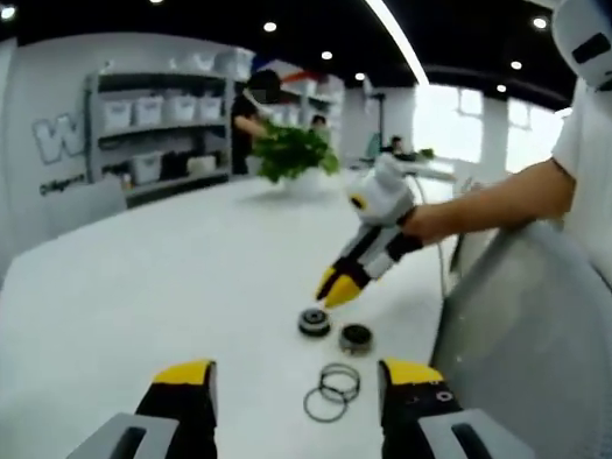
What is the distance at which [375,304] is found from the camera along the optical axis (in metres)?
0.363

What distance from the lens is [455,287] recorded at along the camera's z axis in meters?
0.374

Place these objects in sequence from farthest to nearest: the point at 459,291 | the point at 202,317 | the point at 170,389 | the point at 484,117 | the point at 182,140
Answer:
the point at 484,117 > the point at 182,140 > the point at 459,291 > the point at 202,317 > the point at 170,389

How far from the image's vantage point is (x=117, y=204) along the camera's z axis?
0.980 metres

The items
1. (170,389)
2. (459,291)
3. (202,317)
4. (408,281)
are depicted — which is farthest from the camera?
(408,281)

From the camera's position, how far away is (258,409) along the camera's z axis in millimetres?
196

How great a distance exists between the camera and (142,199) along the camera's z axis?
2.235m

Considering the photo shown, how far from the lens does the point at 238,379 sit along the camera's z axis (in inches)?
9.06

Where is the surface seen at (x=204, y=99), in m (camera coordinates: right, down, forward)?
(-0.966, -1.296, 2.055)

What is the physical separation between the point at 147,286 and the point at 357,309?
0.377m

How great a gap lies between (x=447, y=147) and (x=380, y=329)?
16.997 ft

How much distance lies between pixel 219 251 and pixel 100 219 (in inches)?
35.44

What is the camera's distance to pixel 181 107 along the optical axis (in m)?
1.871

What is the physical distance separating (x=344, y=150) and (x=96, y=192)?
495.8 centimetres

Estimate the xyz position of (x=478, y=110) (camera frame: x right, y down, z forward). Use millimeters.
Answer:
(3496, -2469, 3697)

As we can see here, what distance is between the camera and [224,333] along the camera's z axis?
0.298m

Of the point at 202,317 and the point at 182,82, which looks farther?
the point at 182,82

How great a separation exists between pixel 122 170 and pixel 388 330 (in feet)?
9.022

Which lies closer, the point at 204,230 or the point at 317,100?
the point at 204,230

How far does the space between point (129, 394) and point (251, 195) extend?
94.8cm

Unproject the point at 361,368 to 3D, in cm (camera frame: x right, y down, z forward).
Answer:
(6.7, 15.8, 24.9)

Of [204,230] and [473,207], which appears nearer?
[473,207]

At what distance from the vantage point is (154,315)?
1.035 feet
